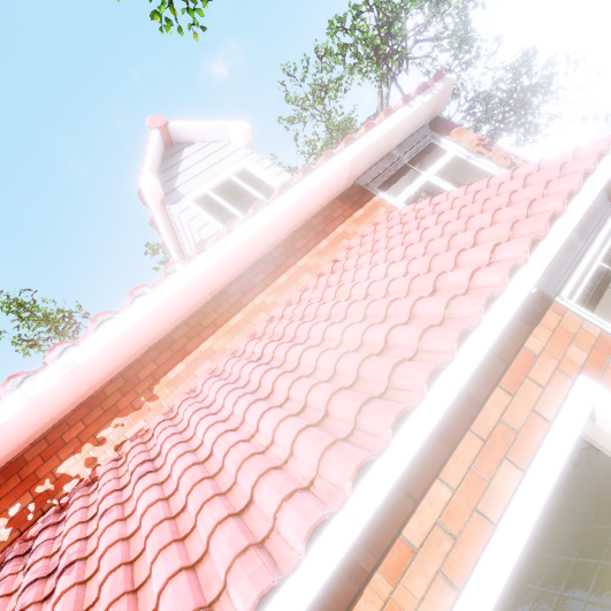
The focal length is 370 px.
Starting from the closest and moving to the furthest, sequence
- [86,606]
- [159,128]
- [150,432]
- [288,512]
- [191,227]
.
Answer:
[288,512], [86,606], [150,432], [191,227], [159,128]

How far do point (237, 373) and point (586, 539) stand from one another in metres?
5.31

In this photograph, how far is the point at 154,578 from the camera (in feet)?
6.59

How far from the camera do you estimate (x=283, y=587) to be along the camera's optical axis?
160 centimetres

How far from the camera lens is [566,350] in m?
2.54

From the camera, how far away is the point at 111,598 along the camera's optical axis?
2040 mm

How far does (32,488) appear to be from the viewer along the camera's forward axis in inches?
153

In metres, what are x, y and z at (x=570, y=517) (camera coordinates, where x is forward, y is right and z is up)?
(5.63, 4.07, -3.26)

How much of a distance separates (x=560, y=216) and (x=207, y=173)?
541 centimetres

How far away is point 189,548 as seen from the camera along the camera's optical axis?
6.94 feet

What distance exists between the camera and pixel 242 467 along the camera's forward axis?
239cm

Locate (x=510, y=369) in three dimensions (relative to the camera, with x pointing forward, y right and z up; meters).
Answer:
(2.46, 1.37, -0.43)

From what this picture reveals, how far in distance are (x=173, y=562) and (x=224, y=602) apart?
49cm

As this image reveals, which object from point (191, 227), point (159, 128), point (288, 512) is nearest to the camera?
point (288, 512)

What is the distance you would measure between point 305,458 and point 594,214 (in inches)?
124

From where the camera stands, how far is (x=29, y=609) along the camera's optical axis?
2485 millimetres

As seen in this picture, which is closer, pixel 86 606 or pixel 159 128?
pixel 86 606

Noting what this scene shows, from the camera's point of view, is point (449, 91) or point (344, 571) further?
point (449, 91)

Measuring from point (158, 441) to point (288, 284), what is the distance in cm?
264

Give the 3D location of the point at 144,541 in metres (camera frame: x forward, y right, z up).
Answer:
(2.36, -1.04, -1.52)

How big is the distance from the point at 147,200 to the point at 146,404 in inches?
136

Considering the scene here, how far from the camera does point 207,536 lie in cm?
202

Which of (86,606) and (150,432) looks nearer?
(86,606)
